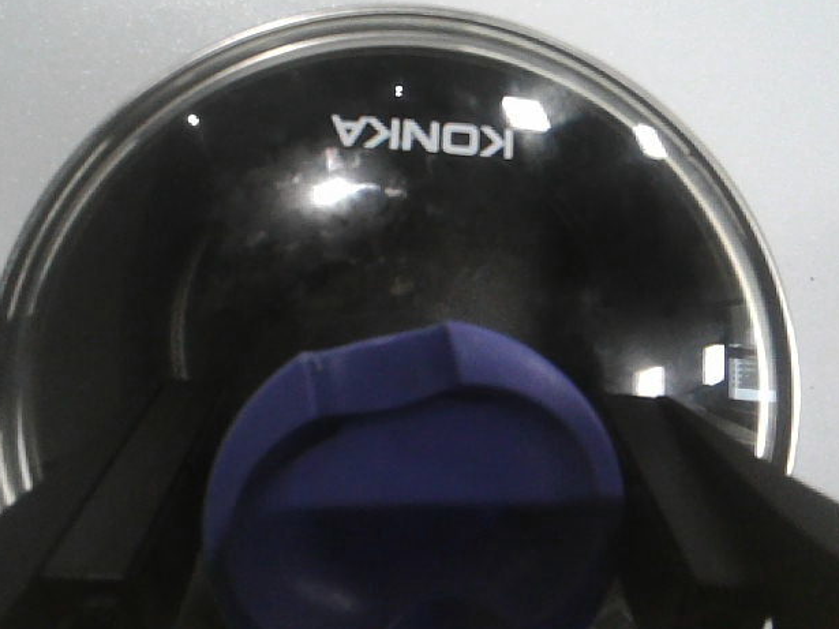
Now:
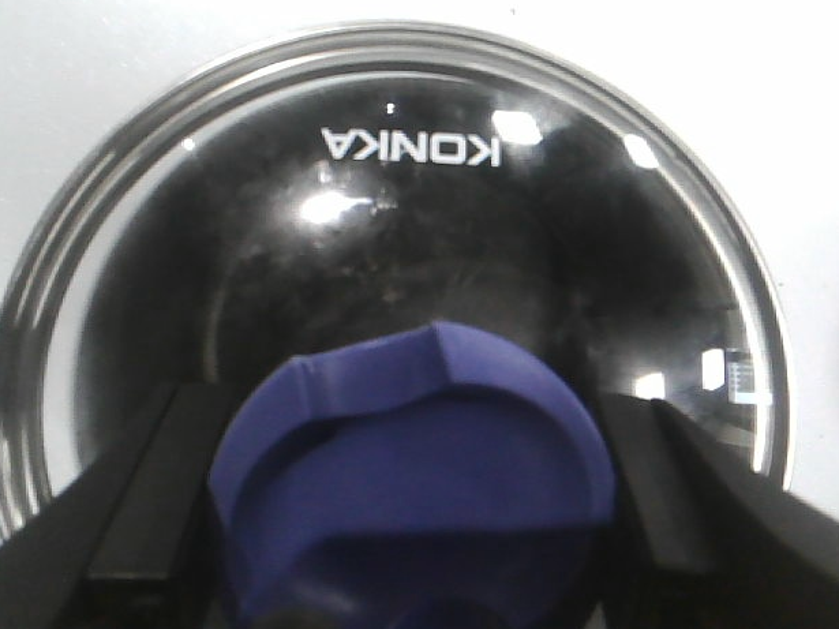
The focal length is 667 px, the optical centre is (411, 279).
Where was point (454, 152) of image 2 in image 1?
[467, 143]
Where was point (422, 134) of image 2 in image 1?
[434, 123]
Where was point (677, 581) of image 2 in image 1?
on the gripper
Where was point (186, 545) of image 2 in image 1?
on the gripper
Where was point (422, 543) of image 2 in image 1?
moved
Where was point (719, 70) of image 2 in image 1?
[754, 58]
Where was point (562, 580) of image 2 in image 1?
moved
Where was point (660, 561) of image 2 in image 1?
on the gripper
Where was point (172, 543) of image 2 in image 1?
on the gripper
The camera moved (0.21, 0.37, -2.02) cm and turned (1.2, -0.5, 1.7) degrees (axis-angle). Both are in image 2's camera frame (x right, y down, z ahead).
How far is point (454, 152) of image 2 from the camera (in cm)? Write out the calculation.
In image 1: (467, 143)
Lens distortion: small
Without the rotation = (467, 143) rotated by (-1.2, 0.5, -1.7) degrees = (469, 156)
Shift in x = 469 − 454 = 15 px
Pixels from centre = 469 − 411 = 58 px
Depth = (focal length × move right − pixels from centre × move ahead) ÷ shift = (667 × 0.21 − 58 × (-2.02)) ÷ 15 = (140.07 − (-117.16)) ÷ 15 = 257.23 ÷ 15 = 17.1 cm
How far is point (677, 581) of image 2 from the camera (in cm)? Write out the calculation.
In image 1: it moves with the camera, so can't triangulate
Depth by eye ≈ 7.6 cm
